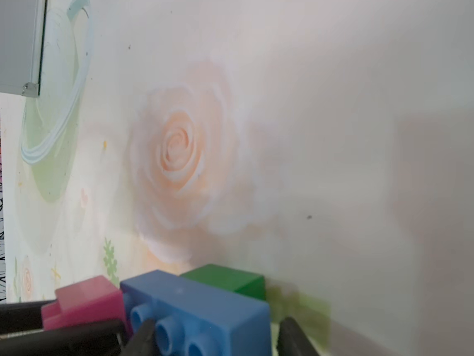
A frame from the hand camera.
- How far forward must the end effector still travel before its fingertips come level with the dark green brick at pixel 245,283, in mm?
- Estimated 19 millimeters.
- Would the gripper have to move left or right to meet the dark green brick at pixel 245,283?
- From what I can see, right.
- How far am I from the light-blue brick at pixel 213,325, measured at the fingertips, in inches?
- That's about 0.5 inches.
